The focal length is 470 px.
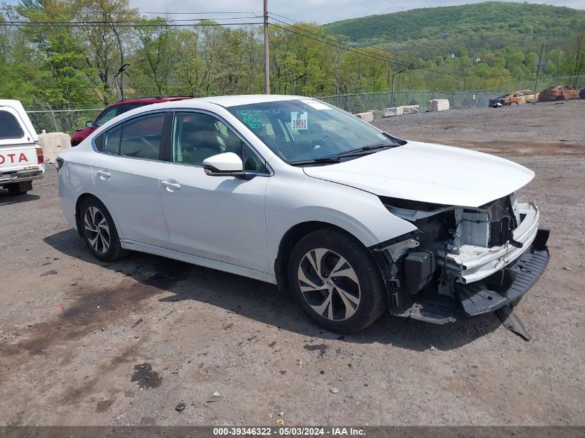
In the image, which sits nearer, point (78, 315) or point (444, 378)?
point (444, 378)

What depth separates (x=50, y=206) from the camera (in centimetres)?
895

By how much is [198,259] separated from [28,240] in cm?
366

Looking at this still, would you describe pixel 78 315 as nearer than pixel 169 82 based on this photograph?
Yes

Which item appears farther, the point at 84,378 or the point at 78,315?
the point at 78,315

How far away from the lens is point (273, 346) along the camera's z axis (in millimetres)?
3518

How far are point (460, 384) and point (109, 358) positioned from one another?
248 cm

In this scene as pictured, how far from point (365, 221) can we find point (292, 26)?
60461mm

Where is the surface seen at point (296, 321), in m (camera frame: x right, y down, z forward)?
(0.03, 0.84, 3.87)

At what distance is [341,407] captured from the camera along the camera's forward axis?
2.80m

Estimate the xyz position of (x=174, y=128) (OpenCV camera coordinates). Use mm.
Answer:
(-1126, -867, 4523)

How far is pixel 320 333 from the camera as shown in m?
3.62

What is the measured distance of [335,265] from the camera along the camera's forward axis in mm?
3434

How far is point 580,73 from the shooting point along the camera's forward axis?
252 feet

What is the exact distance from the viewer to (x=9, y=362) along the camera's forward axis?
357cm

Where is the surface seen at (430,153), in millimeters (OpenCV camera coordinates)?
(1237, -588, 4227)

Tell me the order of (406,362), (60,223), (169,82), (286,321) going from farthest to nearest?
(169,82), (60,223), (286,321), (406,362)

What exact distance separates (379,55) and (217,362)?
256ft

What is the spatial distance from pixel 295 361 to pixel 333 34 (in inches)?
2872

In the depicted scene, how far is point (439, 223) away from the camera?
3.30 meters

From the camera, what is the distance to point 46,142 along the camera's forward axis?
1609cm

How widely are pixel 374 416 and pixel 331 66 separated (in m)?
69.7

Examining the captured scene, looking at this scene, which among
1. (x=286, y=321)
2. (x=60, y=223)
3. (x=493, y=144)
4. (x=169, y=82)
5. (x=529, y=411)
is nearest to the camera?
(x=529, y=411)
